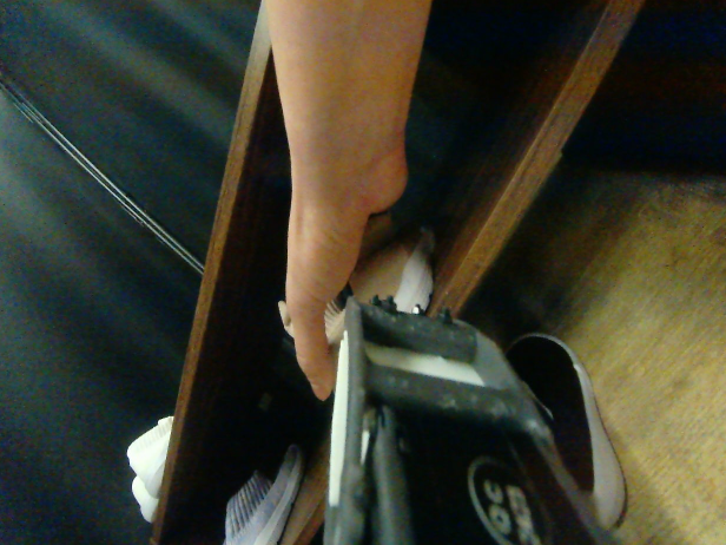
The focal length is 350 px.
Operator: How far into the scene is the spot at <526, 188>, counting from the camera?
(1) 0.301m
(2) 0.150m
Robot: (2) 0.150m
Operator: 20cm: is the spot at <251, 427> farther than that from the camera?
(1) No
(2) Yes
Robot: (2) Yes
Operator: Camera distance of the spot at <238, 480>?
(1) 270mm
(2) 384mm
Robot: (2) 384mm
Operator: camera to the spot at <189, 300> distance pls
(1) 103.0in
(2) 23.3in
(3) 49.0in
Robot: (2) 23.3in
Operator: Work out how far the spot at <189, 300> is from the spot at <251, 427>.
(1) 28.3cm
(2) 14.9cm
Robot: (1) 28.3cm
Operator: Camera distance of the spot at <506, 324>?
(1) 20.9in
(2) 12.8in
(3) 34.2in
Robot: (2) 12.8in
